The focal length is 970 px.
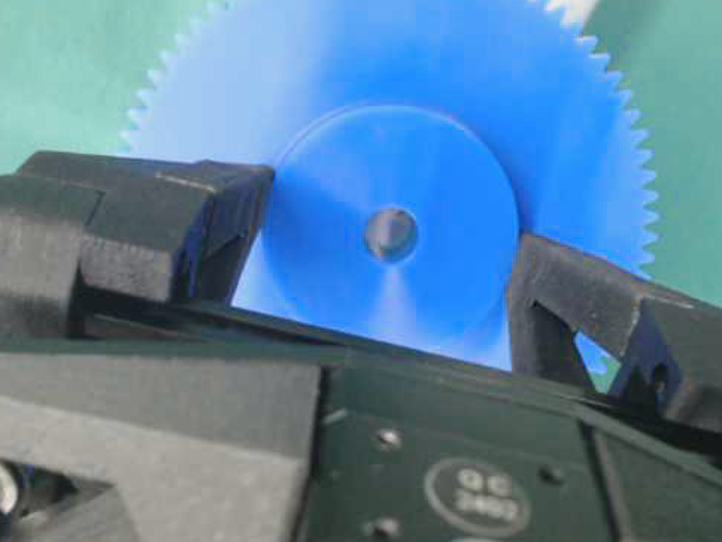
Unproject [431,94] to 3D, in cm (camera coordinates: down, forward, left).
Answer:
(-3.2, 17.9, -1.3)

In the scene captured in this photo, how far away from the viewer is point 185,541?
8.7 centimetres

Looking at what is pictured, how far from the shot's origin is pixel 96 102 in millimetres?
297

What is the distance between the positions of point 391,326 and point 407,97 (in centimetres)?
4.3

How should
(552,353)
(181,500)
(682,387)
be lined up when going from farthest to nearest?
(552,353) → (682,387) → (181,500)

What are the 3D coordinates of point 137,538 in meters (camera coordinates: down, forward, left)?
(0.025, 0.090, 0.021)

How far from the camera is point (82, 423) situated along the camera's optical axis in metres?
0.091

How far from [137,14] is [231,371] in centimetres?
22.1

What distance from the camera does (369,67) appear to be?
0.177 meters

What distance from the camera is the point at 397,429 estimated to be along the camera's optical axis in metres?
0.092

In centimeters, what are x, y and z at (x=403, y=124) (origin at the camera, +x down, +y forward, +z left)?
(-2.7, 17.6, -0.8)

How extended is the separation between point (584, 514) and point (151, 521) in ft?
0.129

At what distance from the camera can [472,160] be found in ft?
0.584

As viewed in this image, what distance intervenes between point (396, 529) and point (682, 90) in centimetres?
25.9

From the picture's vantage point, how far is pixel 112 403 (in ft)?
0.304

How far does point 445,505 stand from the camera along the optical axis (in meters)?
0.084

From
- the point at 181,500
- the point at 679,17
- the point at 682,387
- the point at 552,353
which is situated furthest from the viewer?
the point at 679,17

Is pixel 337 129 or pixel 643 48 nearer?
pixel 337 129

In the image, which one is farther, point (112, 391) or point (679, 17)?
point (679, 17)

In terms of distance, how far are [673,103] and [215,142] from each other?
18.1 centimetres

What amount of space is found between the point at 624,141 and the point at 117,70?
0.567 feet

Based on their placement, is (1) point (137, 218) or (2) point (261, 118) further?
(2) point (261, 118)

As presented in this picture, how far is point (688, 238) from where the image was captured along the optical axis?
313 mm
